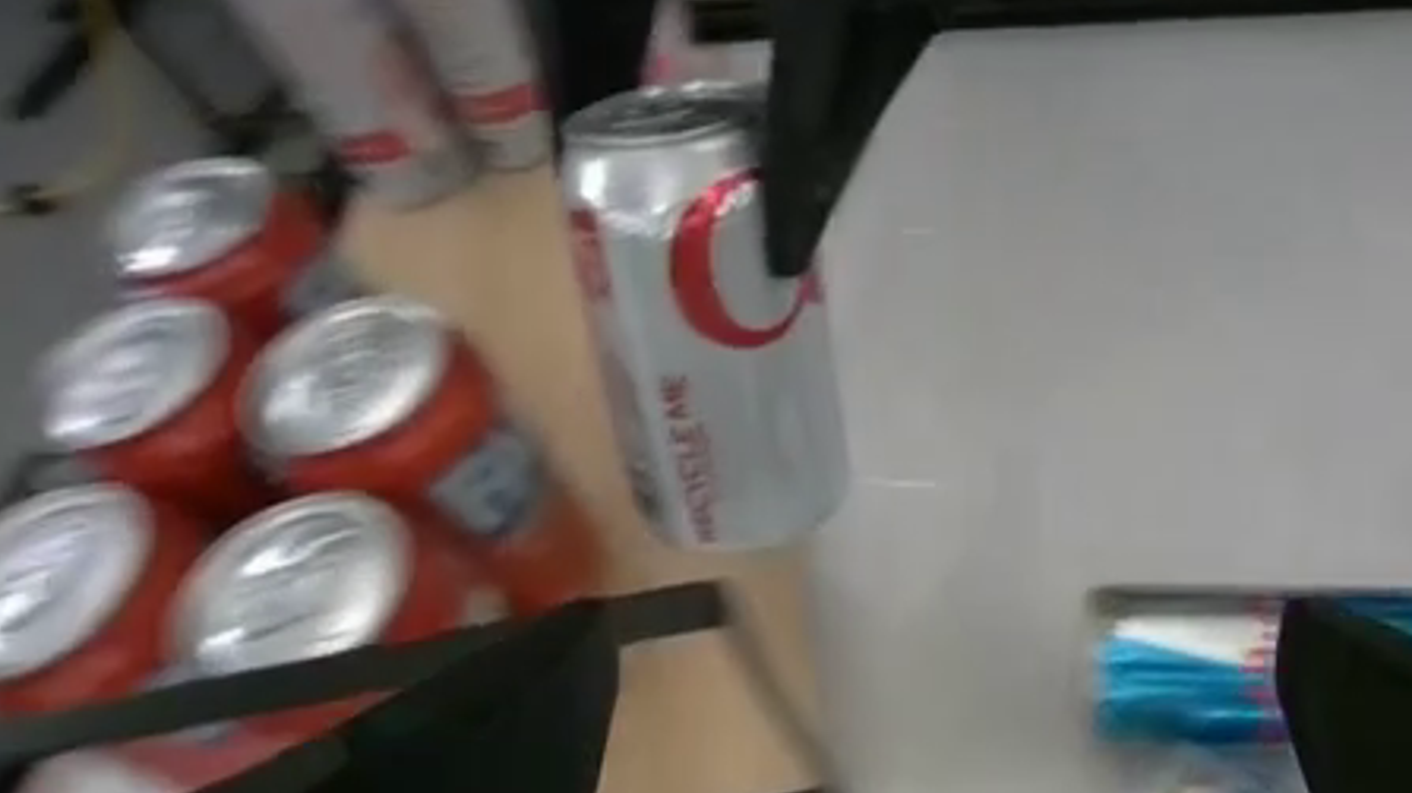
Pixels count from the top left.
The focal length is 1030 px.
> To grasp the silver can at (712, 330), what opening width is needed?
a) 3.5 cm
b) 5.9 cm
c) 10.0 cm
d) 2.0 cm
b) 5.9 cm
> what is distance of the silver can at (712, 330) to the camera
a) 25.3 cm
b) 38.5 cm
a) 25.3 cm
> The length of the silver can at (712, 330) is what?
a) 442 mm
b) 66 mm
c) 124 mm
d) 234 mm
c) 124 mm
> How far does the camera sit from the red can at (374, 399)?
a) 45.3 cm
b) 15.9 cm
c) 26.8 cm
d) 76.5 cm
c) 26.8 cm
